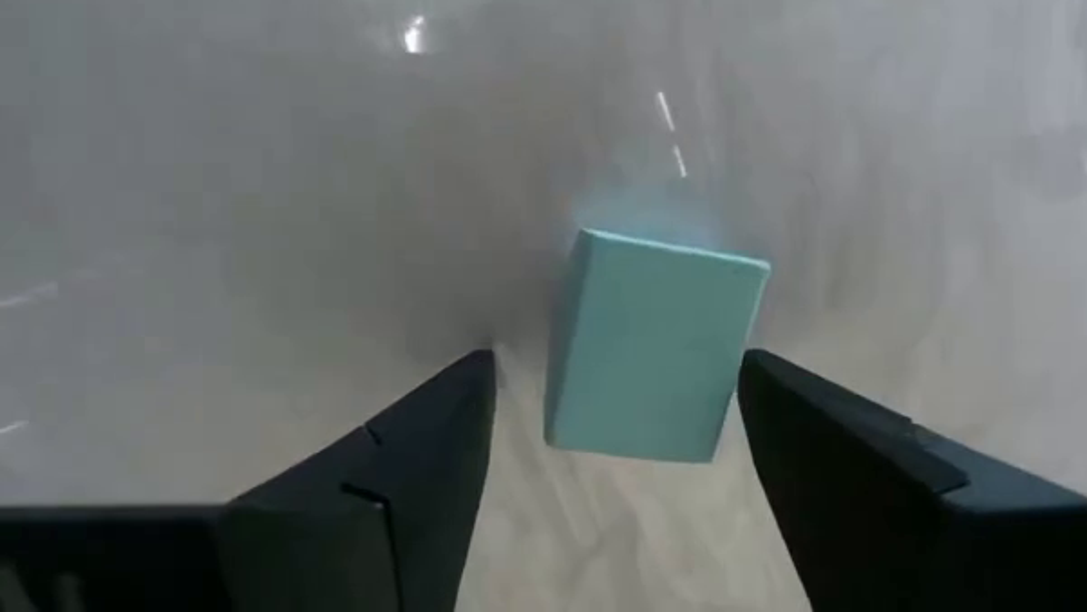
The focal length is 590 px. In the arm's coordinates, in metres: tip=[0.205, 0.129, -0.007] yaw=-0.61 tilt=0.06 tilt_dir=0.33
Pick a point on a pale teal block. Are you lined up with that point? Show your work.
Pale teal block: at (652, 343)
Going straight down, the gripper lands at: (632, 382)
Error right in the picture ≈ 0.002 m
Error up in the picture ≈ 0.013 m
Picture right, in the arm's axes = (cos(yaw), sin(yaw)) = (cos(-0.61), sin(-0.61)) = (0.820, -0.573)
Picture up, in the arm's axes = (-sin(yaw), cos(yaw)) = (0.573, 0.820)
Move = error right * picture right + error up * picture up = 0.002 * (0.820, -0.573) + 0.013 * (0.573, 0.820) = (0.009, 0.010) m
Target = tip + move = (0.205, 0.129) + (0.009, 0.010) = (0.214, 0.139) m
Distance to move = sqrt(0.009^2 + 0.010^2) = 0.013 m
Lined up (within 0.02 m)? 0.013 < 0.02, so yes
